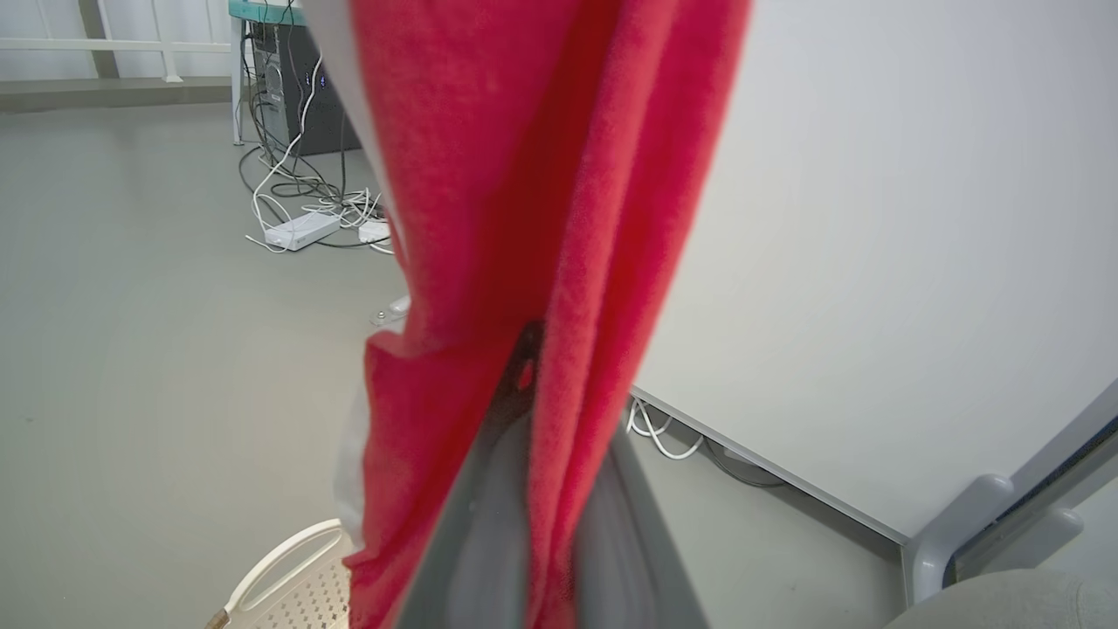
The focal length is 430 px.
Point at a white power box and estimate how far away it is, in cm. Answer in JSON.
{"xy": [308, 228], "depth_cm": 116.7}
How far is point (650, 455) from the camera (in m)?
0.763
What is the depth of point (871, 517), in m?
0.627
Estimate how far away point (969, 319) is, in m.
0.474
